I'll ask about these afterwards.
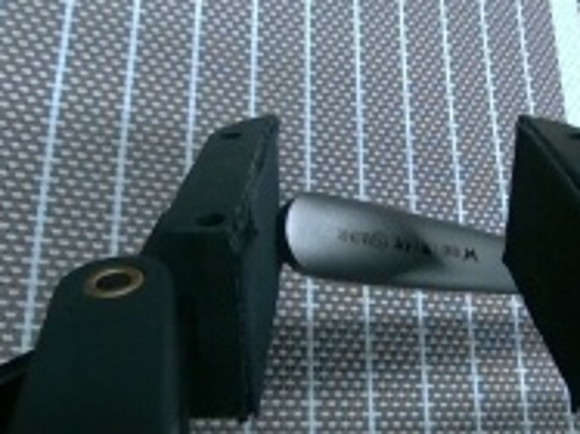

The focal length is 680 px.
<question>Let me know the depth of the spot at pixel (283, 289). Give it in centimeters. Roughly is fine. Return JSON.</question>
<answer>{"answer_cm": 14}</answer>
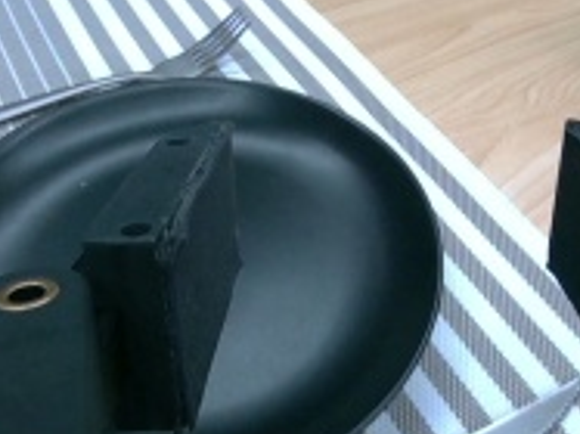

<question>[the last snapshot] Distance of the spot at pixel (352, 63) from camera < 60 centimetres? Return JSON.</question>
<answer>{"answer": true}</answer>
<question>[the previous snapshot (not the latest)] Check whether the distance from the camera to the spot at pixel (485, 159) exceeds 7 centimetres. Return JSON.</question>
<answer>{"answer": true}</answer>
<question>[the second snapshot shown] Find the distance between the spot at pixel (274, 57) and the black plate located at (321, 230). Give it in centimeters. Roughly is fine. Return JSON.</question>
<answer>{"answer_cm": 14}</answer>
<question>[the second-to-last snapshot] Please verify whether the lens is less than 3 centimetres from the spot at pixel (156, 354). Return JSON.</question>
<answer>{"answer": false}</answer>
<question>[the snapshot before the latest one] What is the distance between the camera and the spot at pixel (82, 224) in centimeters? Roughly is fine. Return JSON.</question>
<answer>{"answer_cm": 13}</answer>
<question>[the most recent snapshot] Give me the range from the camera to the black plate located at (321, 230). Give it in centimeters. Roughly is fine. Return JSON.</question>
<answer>{"answer_cm": 31}</answer>
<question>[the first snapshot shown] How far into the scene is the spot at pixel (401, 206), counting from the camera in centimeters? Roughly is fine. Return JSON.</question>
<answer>{"answer_cm": 15}</answer>
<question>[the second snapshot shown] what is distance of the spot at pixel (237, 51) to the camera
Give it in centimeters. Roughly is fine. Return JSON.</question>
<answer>{"answer_cm": 41}</answer>
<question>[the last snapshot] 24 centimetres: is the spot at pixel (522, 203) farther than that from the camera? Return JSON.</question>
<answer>{"answer": true}</answer>
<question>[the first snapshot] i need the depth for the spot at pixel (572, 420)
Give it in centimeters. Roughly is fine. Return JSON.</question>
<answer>{"answer_cm": 15}</answer>
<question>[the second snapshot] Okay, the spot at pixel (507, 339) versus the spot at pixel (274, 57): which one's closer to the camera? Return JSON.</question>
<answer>{"answer": "spot at pixel (507, 339)"}</answer>
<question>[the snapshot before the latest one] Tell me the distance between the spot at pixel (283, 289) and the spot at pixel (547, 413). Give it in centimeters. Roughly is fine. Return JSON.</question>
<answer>{"answer_cm": 7}</answer>
